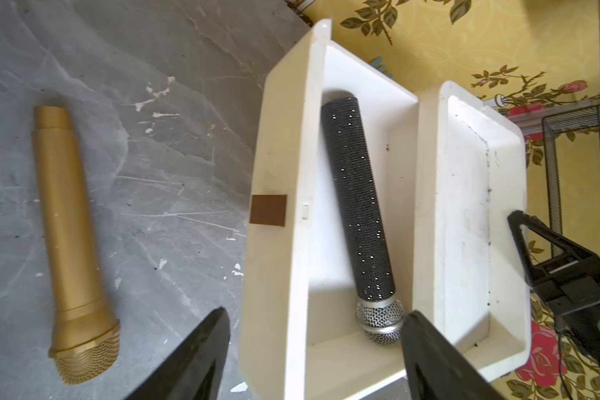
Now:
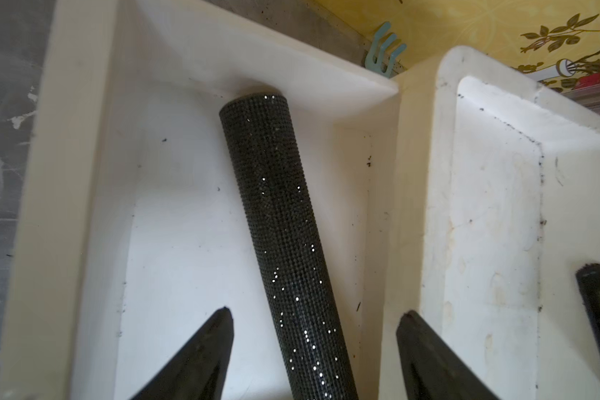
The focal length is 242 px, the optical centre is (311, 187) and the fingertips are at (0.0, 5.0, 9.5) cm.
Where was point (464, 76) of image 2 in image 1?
[451, 95]
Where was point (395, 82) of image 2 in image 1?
[416, 95]
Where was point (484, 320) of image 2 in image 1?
[460, 236]
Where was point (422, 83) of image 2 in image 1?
[431, 97]
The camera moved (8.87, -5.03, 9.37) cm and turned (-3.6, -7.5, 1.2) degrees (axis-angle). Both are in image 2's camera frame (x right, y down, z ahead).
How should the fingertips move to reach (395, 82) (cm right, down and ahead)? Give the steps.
Match in image 1: (416, 95)
Lens distortion: small
Corrected for the turn = (416, 95) rotated by (3.6, 7.5, -1.2) degrees = (457, 67)
Shift in x = 457 - 395 = 62 px
Pixels from centre = 457 - 311 = 146 px
Depth = (focal length × move right - pixels from centre × move ahead) / shift = (242 × 8.87 - 146 × 9.37) / 62 = (2146.54 - 1368.02) / 62 = 778.52 / 62 = 12.6 cm
Right of the camera ≈ 4.4 cm
Down from the camera ≈ -5.1 cm
From the fingertips = (right, down, depth) - fingertips = (4.4, -5.1, 12.6) - (0.0, 5.0, 9.5) = (4.4, -10.1, 3.1) cm
Would closing now pinch that exact spot? no
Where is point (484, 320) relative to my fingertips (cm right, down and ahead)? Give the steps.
Match in image 1: (460, 236)
Lens distortion: small
Corrected for the turn = (460, 236) rotated by (3.6, 7.5, -1.2) degrees = (507, 221)
Shift in y = 221 - 320 = -99 px
Pixels from centre = 221 - 187 = 34 px
Depth = (focal length × move down - pixels from centre × move ahead) / shift = (242 × (-5.03) - 34 × 9.37) / (-99) = (-1217.26 - 318.58) / (-99) = -1535.84 / (-99) = 15.5 cm
Right of the camera ≈ 11.1 cm
Down from the camera ≈ 8.0 cm
From the fingertips = (right, down, depth) - fingertips = (11.1, 8.0, 15.5) - (0.0, 5.0, 9.5) = (11.1, 3.0, 6.0) cm
Would closing now pinch that exact spot? no
